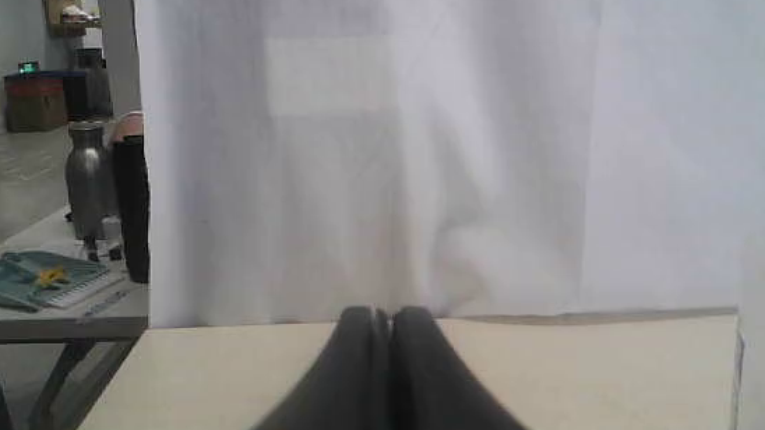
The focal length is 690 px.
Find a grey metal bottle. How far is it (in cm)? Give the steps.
Position in the image: (88, 169)
Opposite edges: (82, 124), (95, 236)
Size in pixels = sqrt((95 - 82)^2 + (236 - 124)^2) = 113 px
Actual size: about 17.0 cm
Depth = focal length * actual size / size in pixels = 690 * 17.0 / 113 = 103.8 cm
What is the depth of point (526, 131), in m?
0.666
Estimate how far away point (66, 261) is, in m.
0.901
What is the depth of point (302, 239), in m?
0.696
